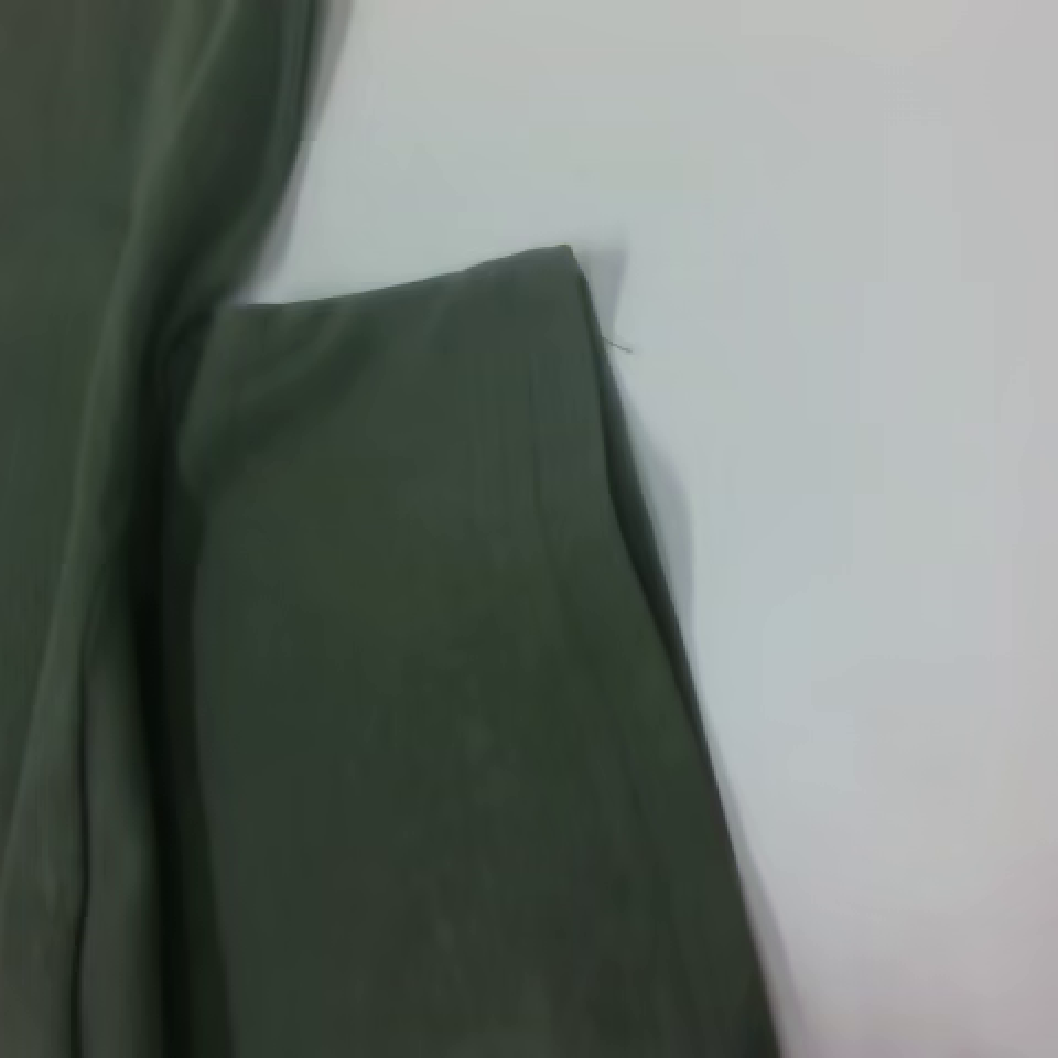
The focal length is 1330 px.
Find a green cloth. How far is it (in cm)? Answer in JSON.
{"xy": [455, 825], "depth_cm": 24.4}
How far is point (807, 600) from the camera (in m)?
0.231
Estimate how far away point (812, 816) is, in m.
0.221
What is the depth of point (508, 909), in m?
0.236
